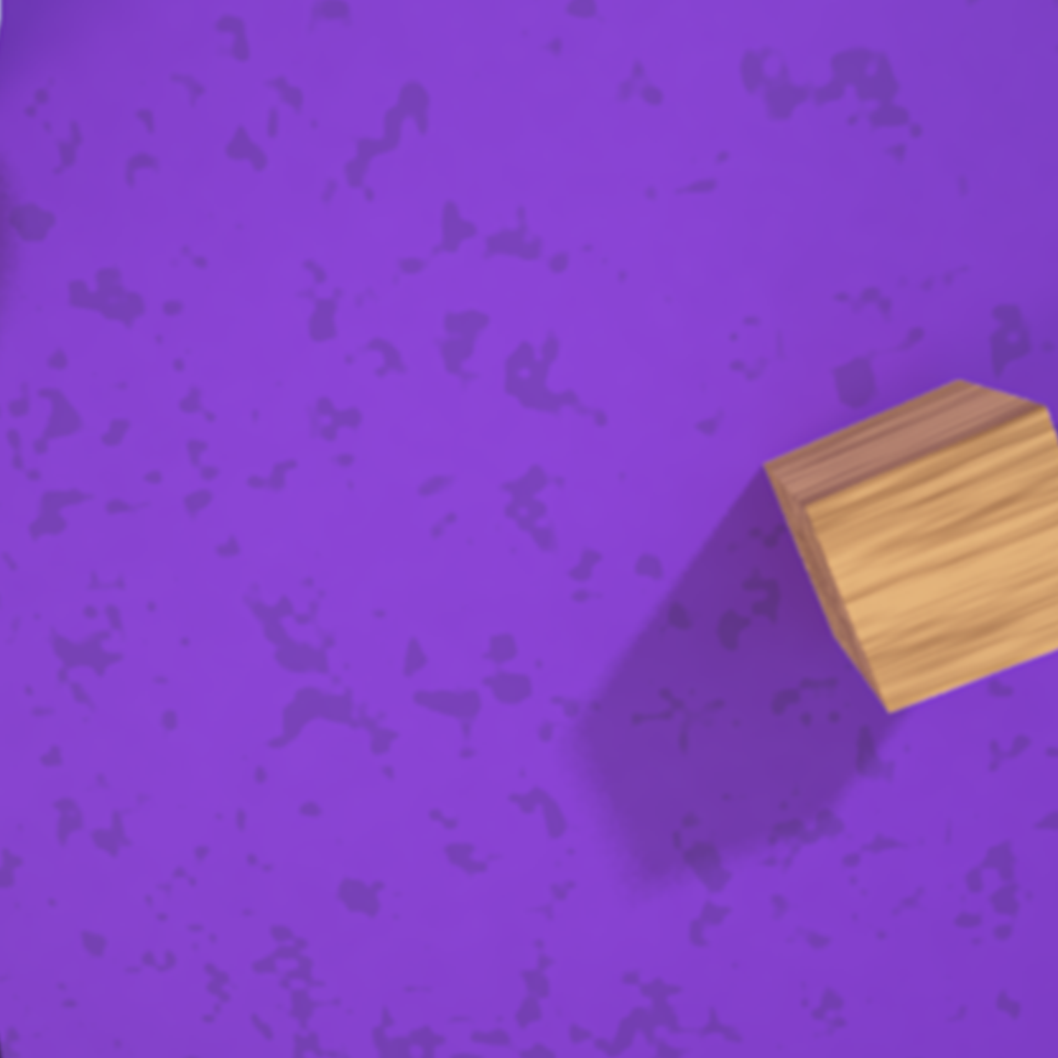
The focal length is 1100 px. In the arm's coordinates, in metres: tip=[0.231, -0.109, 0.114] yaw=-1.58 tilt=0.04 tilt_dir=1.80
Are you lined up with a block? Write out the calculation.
Block: pixel (944, 541)
Where the gripper would land: (547, 633)
Gap right in the image ≈ 0.058 m
Gap up in the image ≈ 0.026 m
Image right, in the arm's axes = (cos(yaw), sin(yaw)) = (cos(-1.58), sin(-1.58)) = (-0.009, -1.000)
Image up, in the arm's axes = (-sin(yaw), cos(yaw)) = (1.000, -0.009)
Move = gap right · image right + gap up · image up = 0.058 · (-0.009, -1.000) + 0.026 · (1.000, -0.009) = (0.025, -0.058) m
Goal = tip + move = (0.231, -0.109) + (0.025, -0.058) = (0.256, -0.167) m
Length of the move = √(0.025² + (-0.058)²) = 0.063 m
Lined up (within 0.02 m)? 0.063 ≥ 0.02, so no
